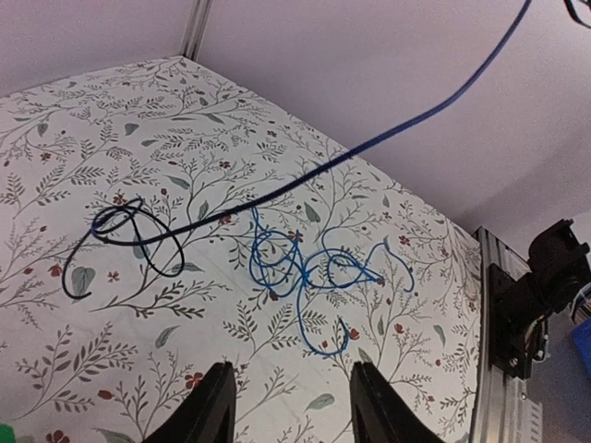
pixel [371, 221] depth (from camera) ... 40.1 cm.
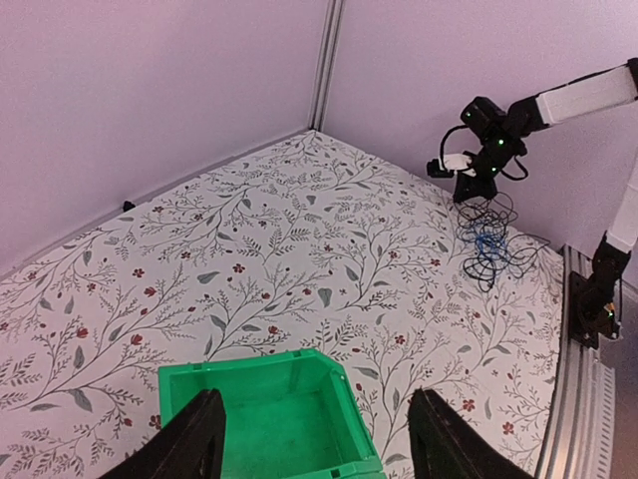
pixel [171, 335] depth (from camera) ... 36.2 cm.
